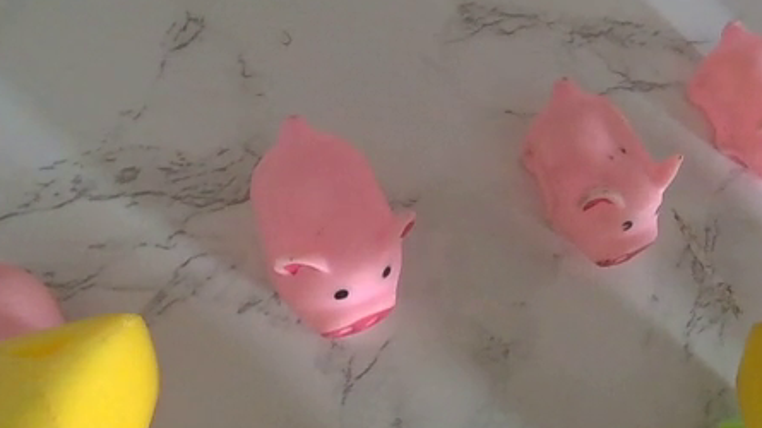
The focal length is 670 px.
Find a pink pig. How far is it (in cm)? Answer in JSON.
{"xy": [331, 230], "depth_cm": 14.5}
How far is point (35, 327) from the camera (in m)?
0.125
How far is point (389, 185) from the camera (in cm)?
18.1
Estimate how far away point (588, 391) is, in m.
0.171
